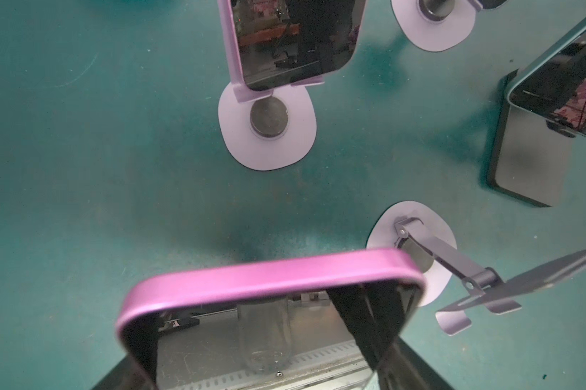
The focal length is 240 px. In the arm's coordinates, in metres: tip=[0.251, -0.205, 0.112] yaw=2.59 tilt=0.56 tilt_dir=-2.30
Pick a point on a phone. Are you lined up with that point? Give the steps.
Phone: pixel (551, 82)
Spot straight below the gripper: (253, 279)
Offset right in the image ≈ 0.198 m
Offset up in the image ≈ 0.130 m
Image right, in the arm's axes = (cos(yaw), sin(yaw)) = (cos(2.59), sin(2.59)) = (-0.852, 0.524)
Image up, in the arm's axes = (-sin(yaw), cos(yaw)) = (-0.524, -0.852)
Move = offset right · image right + offset up · image up = 0.198 · (-0.852, 0.524) + 0.130 · (-0.524, -0.852) = (-0.237, -0.007) m
Goal = tip + move = (0.251, -0.205) + (-0.237, -0.007) = (0.014, -0.212) m
Length of the move = √((-0.237)² + (-0.007)²) = 0.237 m
Lined up (within 0.02 m)? 0.237 ≥ 0.02, so no
